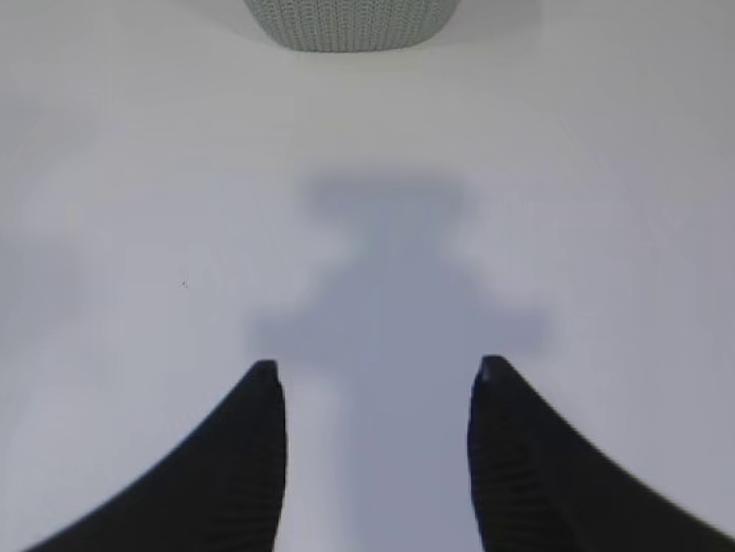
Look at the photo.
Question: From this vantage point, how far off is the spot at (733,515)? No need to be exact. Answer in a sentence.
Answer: Measured from the camera, the spot at (733,515) is 36 centimeters away.

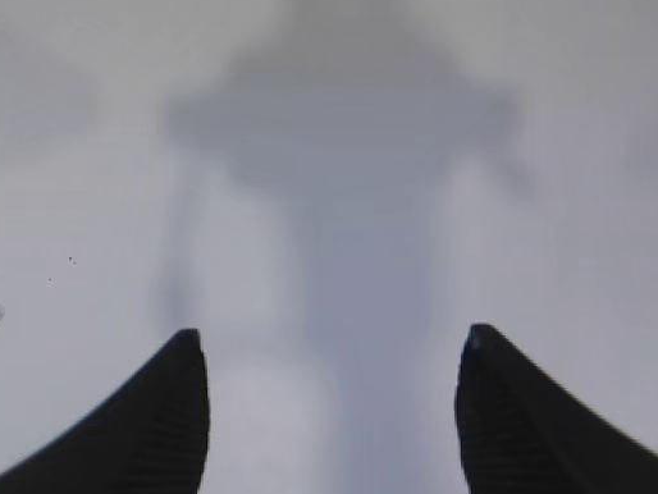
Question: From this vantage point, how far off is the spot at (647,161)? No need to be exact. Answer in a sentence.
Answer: Measured from the camera, the spot at (647,161) is 31 centimeters away.

